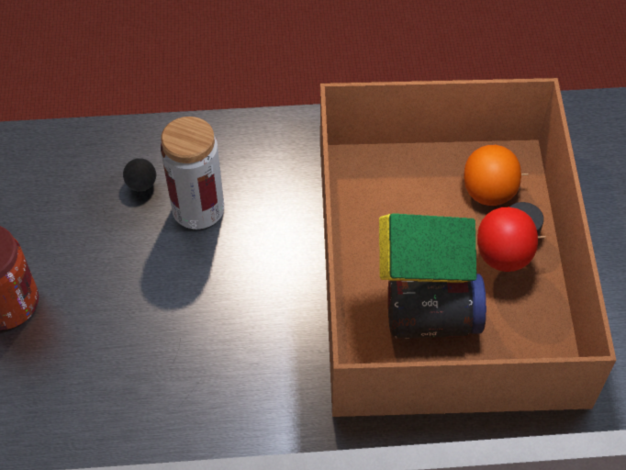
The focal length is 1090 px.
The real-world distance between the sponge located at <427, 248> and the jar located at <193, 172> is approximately 0.29 meters.
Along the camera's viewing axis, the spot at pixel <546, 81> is 1.37 meters out.
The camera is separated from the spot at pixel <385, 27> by 2.79 meters.
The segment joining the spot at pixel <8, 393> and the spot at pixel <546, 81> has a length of 0.76 meters.
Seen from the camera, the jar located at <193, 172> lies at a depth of 1.29 meters.
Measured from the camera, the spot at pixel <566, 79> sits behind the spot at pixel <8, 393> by 1.43 meters.
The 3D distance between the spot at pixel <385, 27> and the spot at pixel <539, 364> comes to 1.77 meters.
